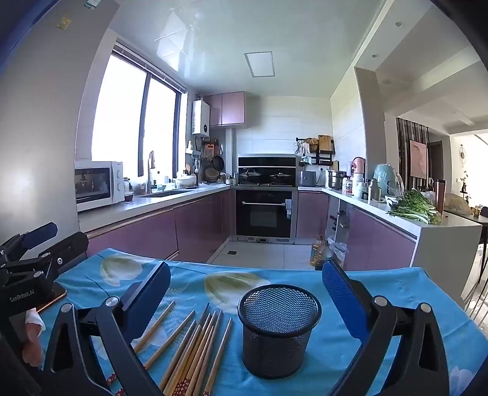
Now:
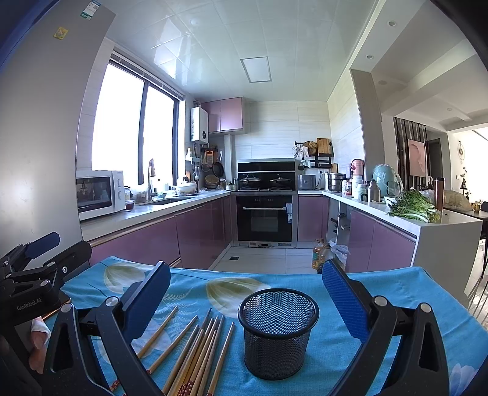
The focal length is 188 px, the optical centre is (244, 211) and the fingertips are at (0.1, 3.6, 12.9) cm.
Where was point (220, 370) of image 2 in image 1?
[217, 368]
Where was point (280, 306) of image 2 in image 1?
[280, 303]
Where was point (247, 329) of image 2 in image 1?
[247, 327]
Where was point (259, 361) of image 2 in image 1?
[259, 359]
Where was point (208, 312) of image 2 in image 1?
[206, 307]
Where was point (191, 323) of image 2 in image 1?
[188, 318]
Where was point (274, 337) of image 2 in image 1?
[275, 336]
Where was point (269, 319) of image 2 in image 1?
[269, 316]
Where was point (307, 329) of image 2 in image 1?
[309, 328]
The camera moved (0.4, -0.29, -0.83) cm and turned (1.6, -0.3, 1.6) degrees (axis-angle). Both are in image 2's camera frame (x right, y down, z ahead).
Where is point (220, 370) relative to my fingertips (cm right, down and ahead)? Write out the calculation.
In image 1: (217, 368)
Lens distortion: too large to triangulate
Depth by eye ≈ 17.7 cm
Right of the camera ≈ -3.2 cm
Down from the camera ≈ 20.8 cm
From the fingertips = (right, down, depth) - fingertips = (-3.2, 20.8, 17.7) - (0.1, 3.6, 12.9) = (-3.3, 17.2, 4.8) cm
Is that point where the fingertips would close? no
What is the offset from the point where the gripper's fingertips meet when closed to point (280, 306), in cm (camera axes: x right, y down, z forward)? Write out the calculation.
In image 1: (280, 303)
Lens distortion: too large to triangulate
Depth by eye ≈ 20.7 cm
Right of the camera ≈ 4.4 cm
Down from the camera ≈ 11.8 cm
From the fingertips = (right, down, depth) - fingertips = (4.4, 11.8, 20.7) - (0.1, 3.6, 12.9) = (4.3, 8.2, 7.8) cm
Is that point where the fingertips would close? no
